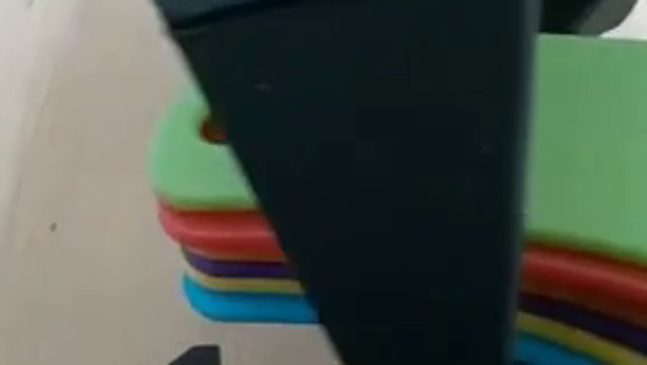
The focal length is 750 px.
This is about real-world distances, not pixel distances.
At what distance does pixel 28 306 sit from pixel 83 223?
0.080 feet

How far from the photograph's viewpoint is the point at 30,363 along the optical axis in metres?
0.141

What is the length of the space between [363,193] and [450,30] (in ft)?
0.046

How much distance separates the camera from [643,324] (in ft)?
0.277

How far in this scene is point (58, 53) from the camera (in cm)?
20.6

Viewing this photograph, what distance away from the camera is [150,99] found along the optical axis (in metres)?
0.198

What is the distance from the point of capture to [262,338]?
15.2cm

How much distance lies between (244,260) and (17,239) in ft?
0.313

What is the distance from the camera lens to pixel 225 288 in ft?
0.293

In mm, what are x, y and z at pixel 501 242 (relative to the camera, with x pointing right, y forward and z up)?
(14, 59, -5)

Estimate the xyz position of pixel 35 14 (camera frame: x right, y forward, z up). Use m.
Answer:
(-0.084, 0.218, 0.049)

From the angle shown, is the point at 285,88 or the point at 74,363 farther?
the point at 74,363

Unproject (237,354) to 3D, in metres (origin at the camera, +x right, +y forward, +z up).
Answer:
(-0.018, 0.149, -0.035)

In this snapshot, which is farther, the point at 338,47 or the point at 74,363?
the point at 74,363

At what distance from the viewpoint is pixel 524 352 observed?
3.49 inches

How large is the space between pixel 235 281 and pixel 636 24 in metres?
0.205

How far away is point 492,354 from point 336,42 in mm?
34

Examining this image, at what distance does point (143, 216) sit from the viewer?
0.559 ft

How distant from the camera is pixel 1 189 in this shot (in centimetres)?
17.1
